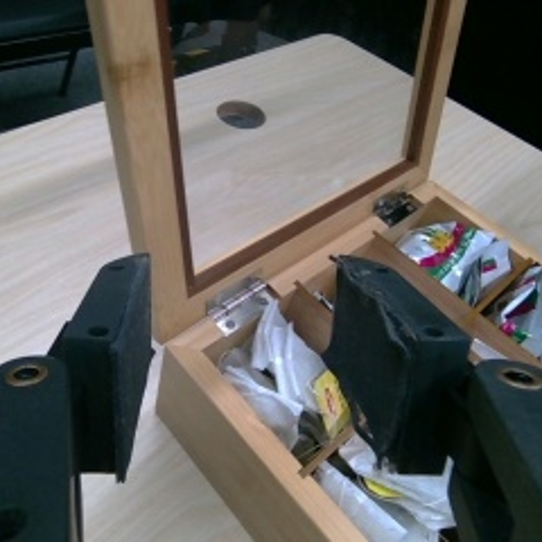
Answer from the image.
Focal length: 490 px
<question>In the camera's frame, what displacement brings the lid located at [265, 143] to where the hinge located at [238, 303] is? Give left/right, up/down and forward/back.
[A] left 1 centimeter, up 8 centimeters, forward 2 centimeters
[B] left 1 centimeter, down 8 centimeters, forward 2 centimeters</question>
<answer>B</answer>
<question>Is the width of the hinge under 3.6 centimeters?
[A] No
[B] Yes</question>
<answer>B</answer>
